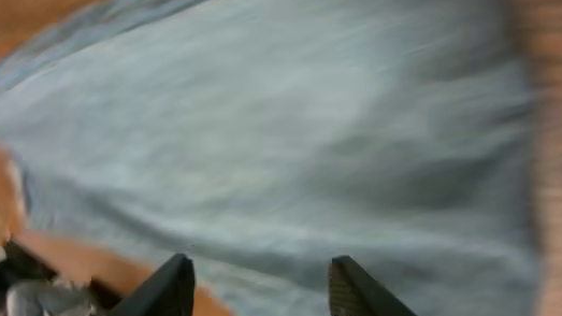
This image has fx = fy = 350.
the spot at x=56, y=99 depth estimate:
33.4 cm
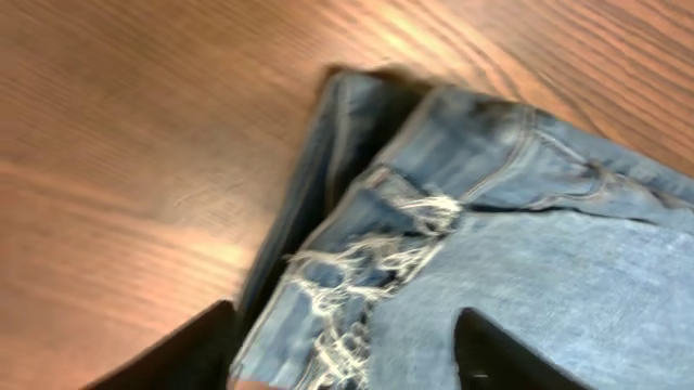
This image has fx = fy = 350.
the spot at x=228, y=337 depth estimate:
9.0 cm
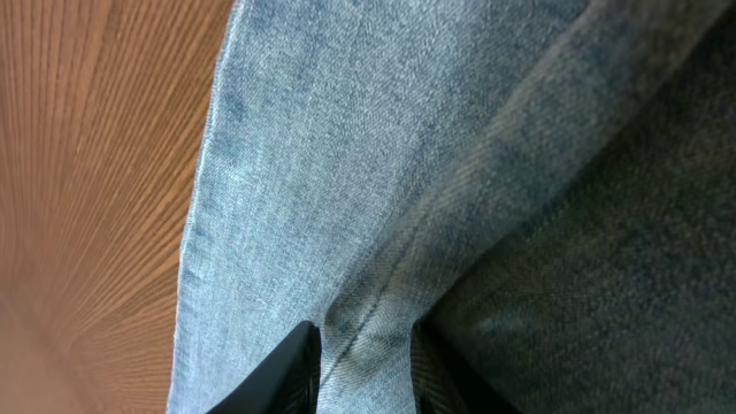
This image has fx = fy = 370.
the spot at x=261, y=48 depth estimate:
8.6 cm
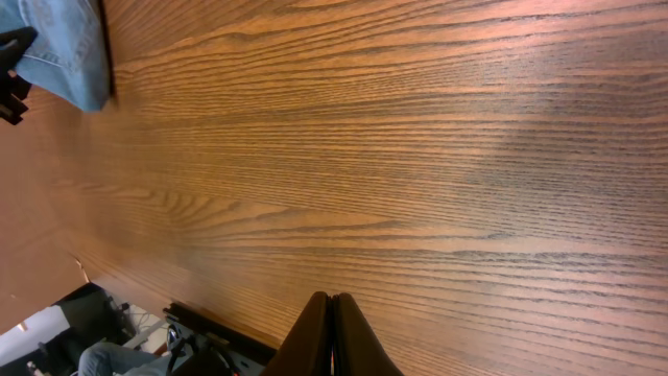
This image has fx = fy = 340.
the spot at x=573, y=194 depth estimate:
18.7 cm
